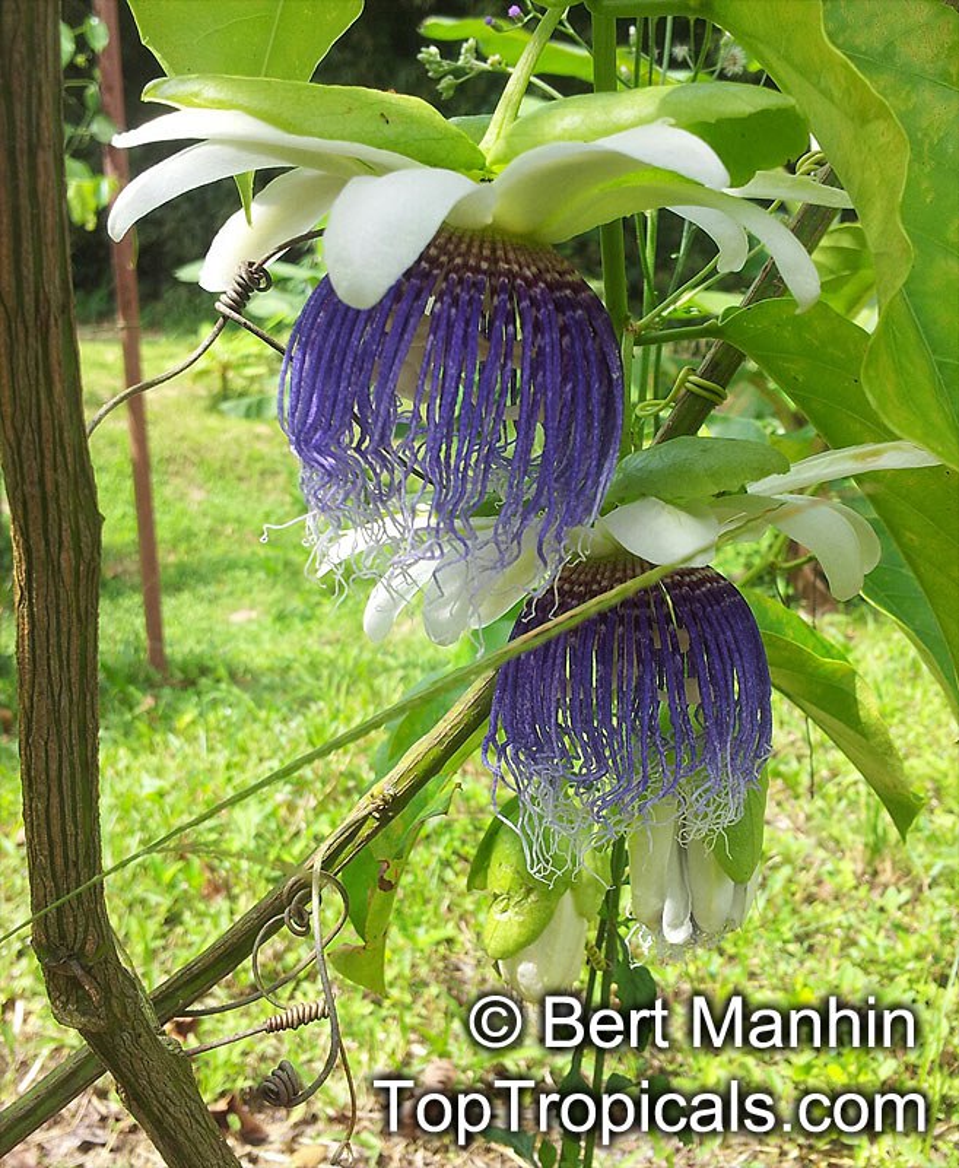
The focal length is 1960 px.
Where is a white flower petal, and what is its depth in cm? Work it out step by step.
Pixel: (262, 139)
Edges: (116, 136), (419, 165)
Size in pixels = √((419 - 116)² + (165 - 136)²) = 304 px
Real size ≈ 4.4 cm
Distance = focal length × real size / size in pixels = 1960 × 4.4 / 304 = 28.4 cm
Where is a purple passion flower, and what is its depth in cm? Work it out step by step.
Pixel: (459, 402)
Edges: (289, 440), (619, 367)
Size in pixels = √((619 - 289)² + (440 - 367)²) = 338 px
Real size ≈ 5.3 cm
Distance = focal length × real size / size in pixels = 1960 × 5.3 / 338 = 30.7 cm
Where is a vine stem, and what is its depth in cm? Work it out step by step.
Pixel: (615, 228)
Edges: (602, 18), (628, 451)
Size in pixels = √((628 - 602)² + (451 - 18)²) = 434 px
Real size ≈ 7.4 cm
Distance = focal length × real size / size in pixels = 1960 × 7.4 / 434 = 33.4 cm
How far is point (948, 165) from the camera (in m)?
0.284
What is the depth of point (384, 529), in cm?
32.6
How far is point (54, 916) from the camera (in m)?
0.318
